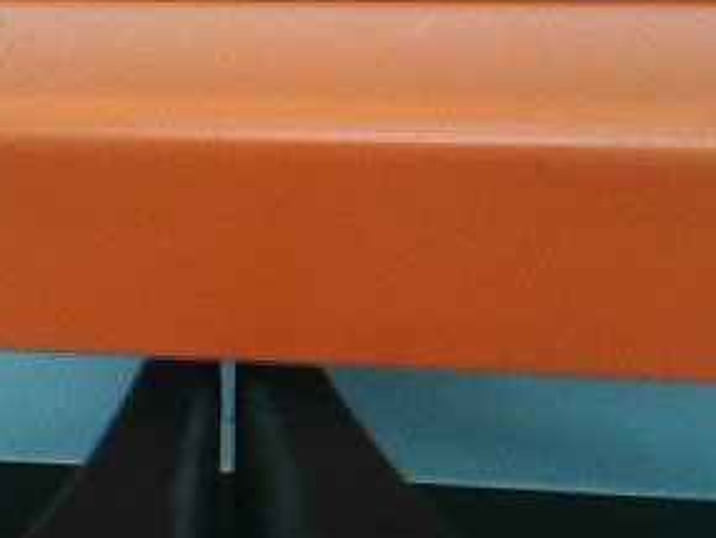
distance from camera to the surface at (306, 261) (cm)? 9.3
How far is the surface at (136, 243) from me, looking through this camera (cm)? 9.3
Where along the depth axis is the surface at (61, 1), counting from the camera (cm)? 10.7
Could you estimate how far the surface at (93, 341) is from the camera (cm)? 9.7
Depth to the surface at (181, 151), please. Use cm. 8.9
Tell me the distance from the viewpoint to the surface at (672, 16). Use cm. 10.5
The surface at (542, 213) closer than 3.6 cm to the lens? No.
